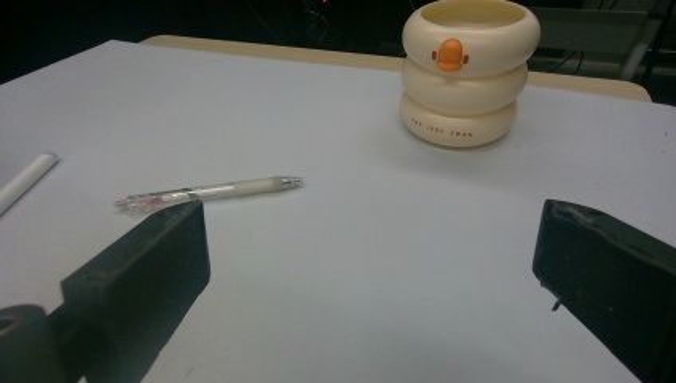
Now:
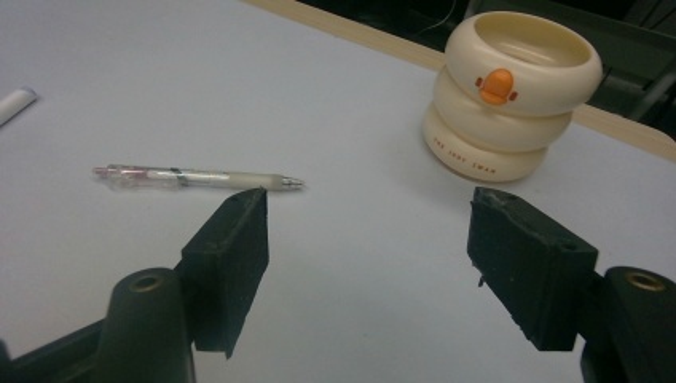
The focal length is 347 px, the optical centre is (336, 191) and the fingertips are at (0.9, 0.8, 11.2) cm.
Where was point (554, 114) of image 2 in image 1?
[509, 69]
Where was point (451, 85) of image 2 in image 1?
[414, 67]
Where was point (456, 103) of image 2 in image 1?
[422, 81]
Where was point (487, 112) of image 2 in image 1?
[449, 81]
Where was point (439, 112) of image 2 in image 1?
[410, 96]
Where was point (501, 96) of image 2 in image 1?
[456, 62]
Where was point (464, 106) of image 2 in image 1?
[429, 82]
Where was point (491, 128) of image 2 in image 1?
[458, 95]
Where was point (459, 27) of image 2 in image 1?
[409, 19]
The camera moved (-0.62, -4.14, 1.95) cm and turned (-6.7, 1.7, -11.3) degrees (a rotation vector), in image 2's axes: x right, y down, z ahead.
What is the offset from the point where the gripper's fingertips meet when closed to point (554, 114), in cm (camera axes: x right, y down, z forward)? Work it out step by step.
In image 1: (509, 69)
Lens distortion: small
Corrected for the turn = (509, 69) rotated by (6.7, -1.7, 11.3) degrees = (529, 61)
Disparity in y = 61 - 114 = -53 px
Pixels from centre = 61 - 191 = -130 px
Depth = (focal length · move down - pixels from centre · move ahead) / disparity = (347 · (-4.14) - (-130) · 1.95) / (-53) = (-1436.58 - (-253.5)) / (-53) = -1183.08 / (-53) = 22.3 cm
Right of the camera = (x - centre x) · depth / focal length = (554 - 336) · 22.3 / 347 = 14.0 cm
Down from the camera = (y - centre y) · depth / focal length = (114 - 191) · 22.3 / 347 = -4.9 cm
From the fingertips = (right, down, depth) - fingertips = (14.0, -4.9, 22.3) - (0.9, 0.8, 11.2) = (13.1, -5.7, 11.1) cm
Is that point where the fingertips would close? no
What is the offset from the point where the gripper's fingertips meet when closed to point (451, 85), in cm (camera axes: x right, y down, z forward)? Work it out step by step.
In image 1: (414, 67)
Lens distortion: small
Corrected for the turn = (414, 67) rotated by (6.7, -1.7, 11.3) degrees = (434, 38)
Disparity in y = 38 - 85 = -47 px
Pixels from centre = 38 - 191 = -153 px
Depth = (focal length · move down - pixels from centre · move ahead) / disparity = (347 · (-4.14) - (-153) · 1.95) / (-47) = (-1436.58 - (-298.35)) / (-47) = -1138.23 / (-47) = 24.2 cm
Right of the camera = (x - centre x) · depth / focal length = (451 - 336) · 24.2 / 347 = 8.0 cm
Down from the camera = (y - centre y) · depth / focal length = (85 - 191) · 24.2 / 347 = -7.4 cm
From the fingertips = (right, down, depth) - fingertips = (8.0, -7.4, 24.2) - (0.9, 0.8, 11.2) = (7.1, -8.2, 13.0) cm
Is that point where the fingertips would close? no
